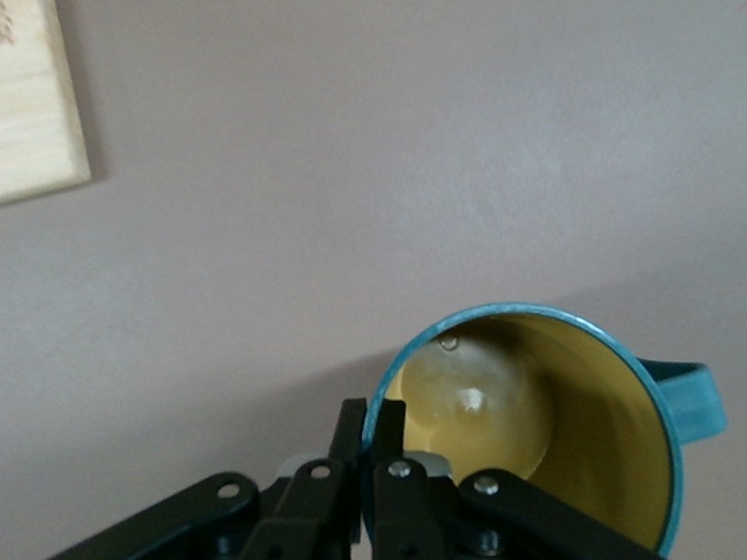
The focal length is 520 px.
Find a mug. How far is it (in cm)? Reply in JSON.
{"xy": [526, 390], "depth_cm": 22.3}
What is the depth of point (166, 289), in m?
0.304
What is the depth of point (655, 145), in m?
0.321
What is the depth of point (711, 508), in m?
0.304
